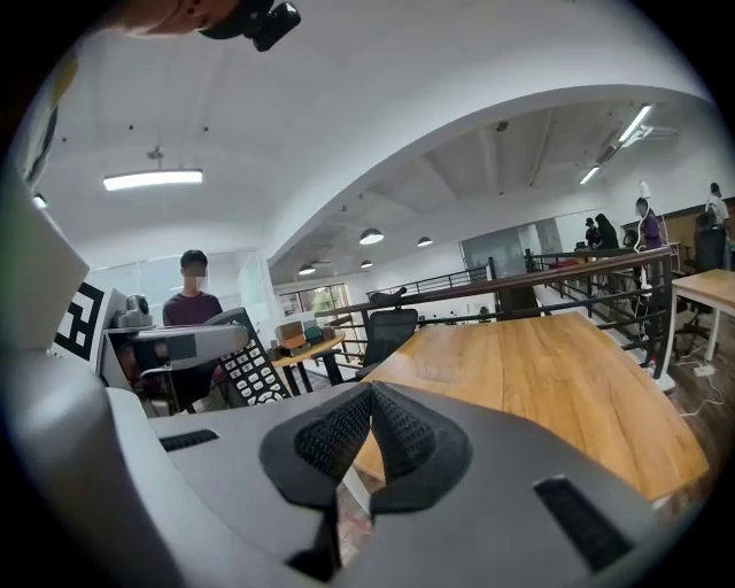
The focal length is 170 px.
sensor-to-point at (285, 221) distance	8.3 feet
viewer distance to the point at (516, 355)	1.8 feet
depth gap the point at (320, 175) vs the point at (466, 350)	3.7 feet
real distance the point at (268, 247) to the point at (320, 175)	6.5 feet
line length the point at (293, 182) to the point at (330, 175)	3.0 feet
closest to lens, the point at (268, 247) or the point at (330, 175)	The point at (330, 175)
